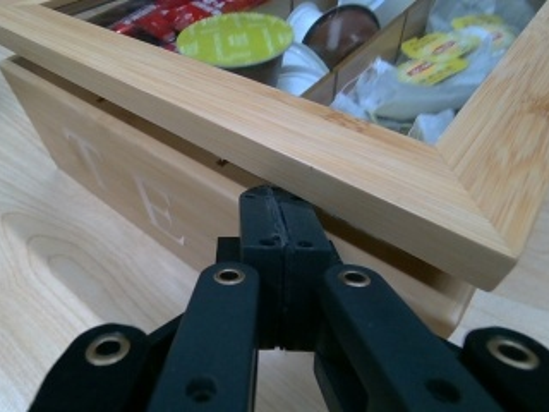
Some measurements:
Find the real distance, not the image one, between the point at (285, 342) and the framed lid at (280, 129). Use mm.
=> Around 50 mm.
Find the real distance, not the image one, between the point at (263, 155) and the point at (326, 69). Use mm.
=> Around 129 mm.
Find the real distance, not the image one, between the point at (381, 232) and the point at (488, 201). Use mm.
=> Around 30 mm.
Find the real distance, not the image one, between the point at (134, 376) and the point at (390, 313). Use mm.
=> Around 42 mm.
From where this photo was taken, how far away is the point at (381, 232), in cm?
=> Around 8.3 cm.
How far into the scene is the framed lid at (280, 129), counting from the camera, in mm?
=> Around 92 mm.
